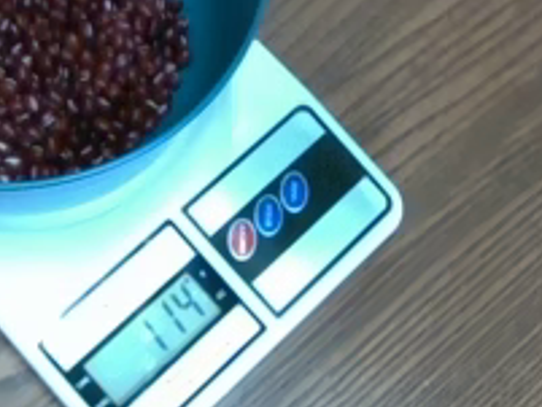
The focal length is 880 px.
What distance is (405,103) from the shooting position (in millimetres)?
388

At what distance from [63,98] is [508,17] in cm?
21.6

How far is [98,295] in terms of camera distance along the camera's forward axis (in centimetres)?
32.2

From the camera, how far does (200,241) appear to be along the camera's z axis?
0.335m

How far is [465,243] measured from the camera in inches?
14.75

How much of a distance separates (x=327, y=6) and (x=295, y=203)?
0.333 ft

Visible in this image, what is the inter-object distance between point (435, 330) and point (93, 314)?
0.453ft

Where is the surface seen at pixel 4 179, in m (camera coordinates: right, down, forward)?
(-0.092, -0.008, 0.294)

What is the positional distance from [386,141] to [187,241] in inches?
4.04

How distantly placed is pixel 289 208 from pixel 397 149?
6.3 centimetres

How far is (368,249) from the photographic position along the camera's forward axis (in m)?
0.352

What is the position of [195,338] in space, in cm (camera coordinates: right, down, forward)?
(-2.9, 5.0, 32.8)

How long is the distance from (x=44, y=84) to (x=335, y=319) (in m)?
0.147

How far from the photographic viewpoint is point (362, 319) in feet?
1.176

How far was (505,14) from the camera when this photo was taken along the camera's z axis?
1.341 feet

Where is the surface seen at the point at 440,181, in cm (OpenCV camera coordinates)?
(7.1, -1.0, 38.0)

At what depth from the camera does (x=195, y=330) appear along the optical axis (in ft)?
1.079

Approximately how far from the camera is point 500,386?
36.1cm
